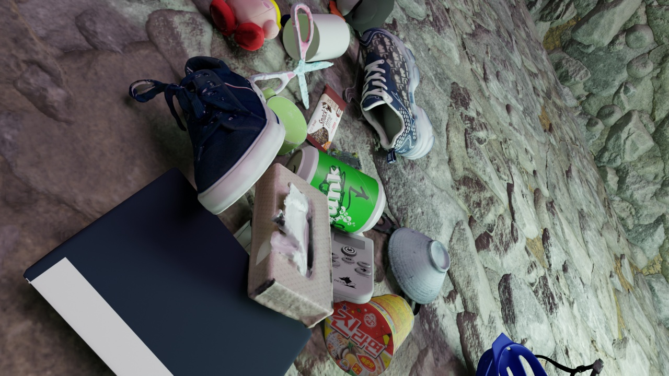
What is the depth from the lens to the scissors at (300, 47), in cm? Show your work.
Edge pixels: (298, 3), (254, 82)
Physical size parallel to the image plane ≈ 14.2 cm
Size in pixels = √((298 − 254)² + (82 − 3)²) = 90 px
Focal length ≈ 480 px
Distance from the camera = focal length × physical size / size in pixels = 480 × 14.2 / 90 = 75.7 cm
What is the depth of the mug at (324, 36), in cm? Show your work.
Edge pixels: (281, 37), (350, 37)
Physical size parallel to the image plane ≈ 12.1 cm
Size in pixels = 350 − 281 = 69 px
Distance from the camera = focal length × physical size / size in pixels = 480 × 12.1 / 69 = 84.2 cm
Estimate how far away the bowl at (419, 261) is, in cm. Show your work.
Edge pixels: (419, 231), (419, 303)
Physical size parallel to the image plane ≈ 12.1 cm
Size in pixels = 303 − 231 = 72 px
Distance from the camera = focal length × physical size / size in pixels = 480 × 12.1 / 72 = 80.7 cm
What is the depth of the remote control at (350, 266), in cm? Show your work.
Edge pixels: (352, 233), (352, 302)
Physical size parallel to the image plane ≈ 9.4 cm
Size in pixels = 302 − 233 = 69 px
Distance from the camera = focal length × physical size / size in pixels = 480 × 9.4 / 69 = 65.4 cm
